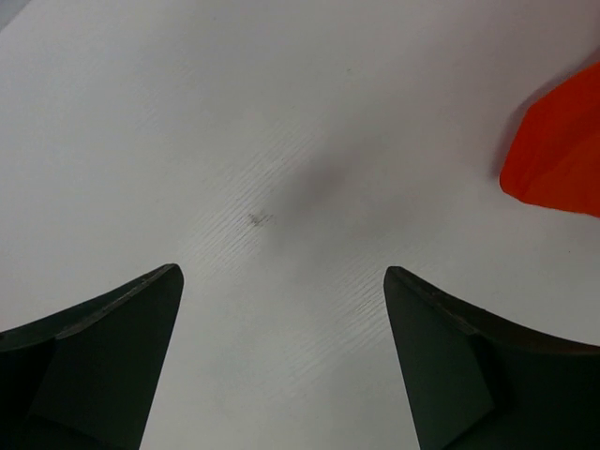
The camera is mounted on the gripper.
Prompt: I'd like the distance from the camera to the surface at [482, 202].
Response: 30.4 centimetres

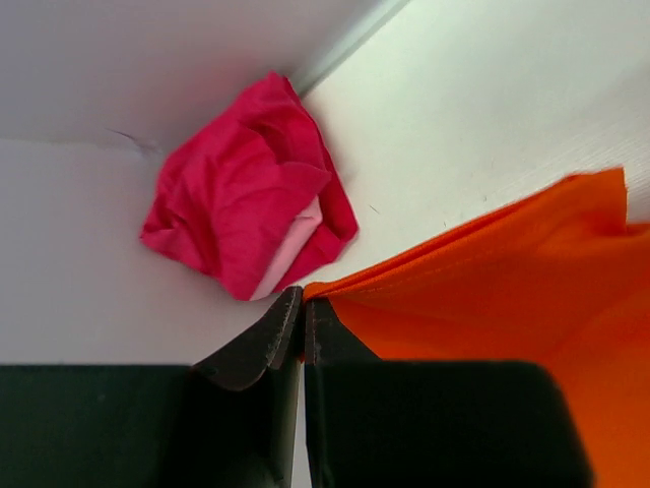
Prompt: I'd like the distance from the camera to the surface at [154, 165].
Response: 55.9 centimetres

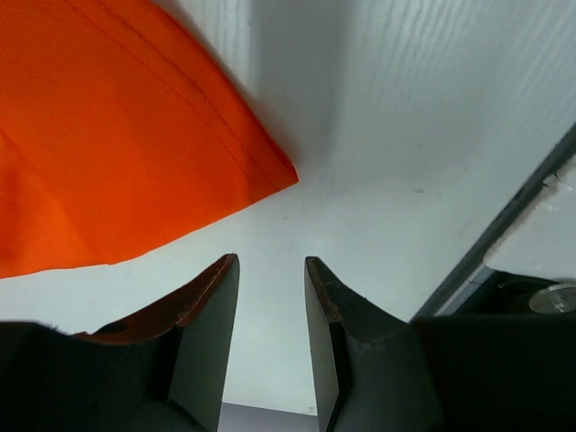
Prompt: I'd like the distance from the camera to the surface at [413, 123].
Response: 13.9 centimetres

